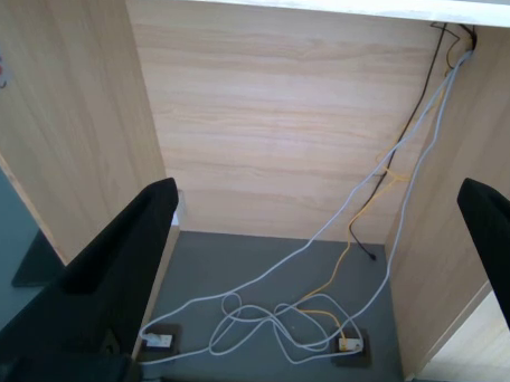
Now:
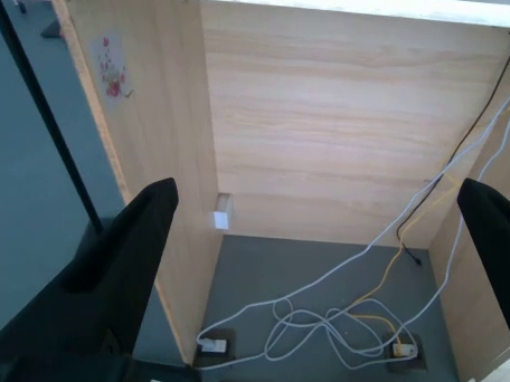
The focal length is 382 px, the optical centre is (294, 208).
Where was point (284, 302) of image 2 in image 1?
[234, 297]
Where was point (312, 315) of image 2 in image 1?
[260, 310]
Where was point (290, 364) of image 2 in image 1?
[233, 358]
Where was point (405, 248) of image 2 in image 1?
[358, 243]
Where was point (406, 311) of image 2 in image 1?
[352, 305]
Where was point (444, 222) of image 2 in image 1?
[396, 217]
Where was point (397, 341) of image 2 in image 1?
[341, 335]
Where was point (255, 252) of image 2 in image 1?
[209, 248]
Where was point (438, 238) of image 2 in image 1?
[391, 233]
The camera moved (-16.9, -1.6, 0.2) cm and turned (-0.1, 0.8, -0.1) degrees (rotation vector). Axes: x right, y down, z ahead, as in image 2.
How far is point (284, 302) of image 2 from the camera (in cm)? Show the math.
In image 1: (234, 297)
Lens distortion: small
With the camera's turn undone = (234, 297) rotated by (0.1, -0.8, 0.1) degrees = (228, 296)
Parallax in x = 228 - 284 = -56 px
Pixels from centre = 228 - 294 = -66 px
Depth = (focal length × move right - pixels from centre × move ahead) / parallax = (382 × (-16.9) - (-66) × 0.2) / (-56) = (-6455.8 - (-13.2)) / (-56) = -6442.6 / (-56) = 115.0 cm
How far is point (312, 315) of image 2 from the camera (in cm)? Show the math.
In image 1: (260, 310)
Lens distortion: small
With the camera's turn undone = (260, 310) rotated by (0.1, -0.8, 0.1) degrees = (254, 309)
Parallax in x = 254 - 312 = -58 px
Pixels from centre = 254 - 294 = -40 px
Depth = (focal length × move right - pixels from centre × move ahead) / parallax = (382 × (-16.9) - (-40) × 0.2) / (-58) = (-6455.8 - (-8)) / (-58) = -6447.8 / (-58) = 111.2 cm
